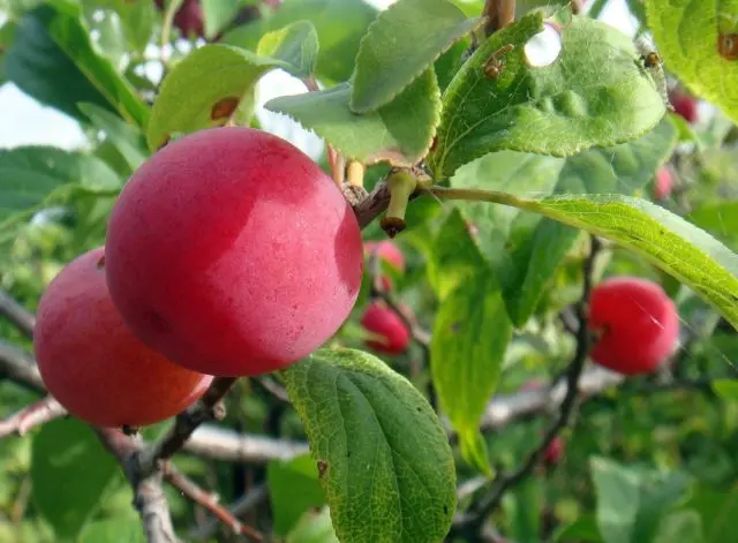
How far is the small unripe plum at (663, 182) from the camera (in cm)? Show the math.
Edge pixels: (665, 165), (662, 199)
Actual size ≈ 2.3 cm
Size in pixels = √((665 - 662)² + (199 - 165)²) = 34 px
Focal length ≈ 690 px
Depth = focal length · actual size / size in pixels = 690 · 2.3 / 34 = 46.7 cm
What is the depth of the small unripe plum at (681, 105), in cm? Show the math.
Edge pixels: (669, 94), (697, 115)
Actual size ≈ 2.5 cm
Size in pixels = √((697 - 669)² + (115 - 94)²) = 35 px
Depth = focal length · actual size / size in pixels = 690 · 2.5 / 35 = 49.3 cm
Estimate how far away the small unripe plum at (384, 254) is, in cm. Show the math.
Edge pixels: (364, 244), (405, 265)
Actual size ≈ 2.8 cm
Size in pixels = √((405 - 364)² + (265 - 244)²) = 46 px
Depth = focal length · actual size / size in pixels = 690 · 2.8 / 46 = 42.0 cm
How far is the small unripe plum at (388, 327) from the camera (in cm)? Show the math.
Edge pixels: (384, 302), (384, 353)
Actual size ≈ 3.2 cm
Size in pixels = 353 - 302 = 51 px
Depth = focal length · actual size / size in pixels = 690 · 3.2 / 51 = 43.3 cm
